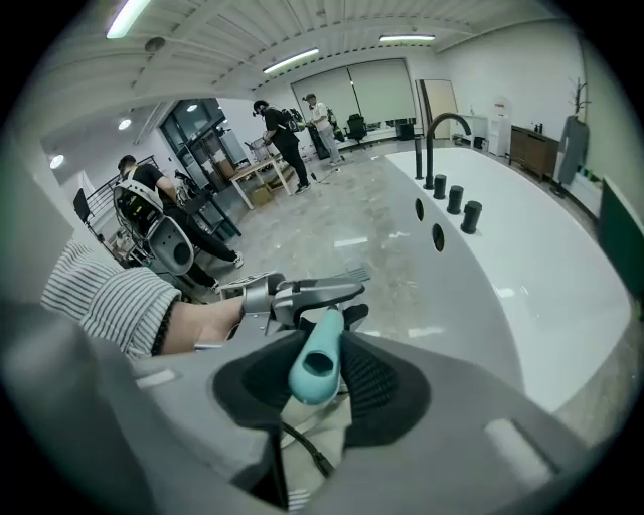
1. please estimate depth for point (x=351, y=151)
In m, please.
Along the camera's viewing axis, point (x=351, y=151) is 3.863 metres out.
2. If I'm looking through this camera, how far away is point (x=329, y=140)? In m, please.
From where the picture was taken, point (x=329, y=140) is about 2.903 metres away.
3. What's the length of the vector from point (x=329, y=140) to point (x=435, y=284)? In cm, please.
The 3D distance between point (x=329, y=140) and point (x=435, y=284) comes to 359.2 centimetres.
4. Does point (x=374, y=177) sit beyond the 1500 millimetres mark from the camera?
yes
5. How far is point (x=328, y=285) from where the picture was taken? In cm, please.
The depth of point (x=328, y=285) is 18.4 centimetres.
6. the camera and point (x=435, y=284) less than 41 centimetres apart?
no
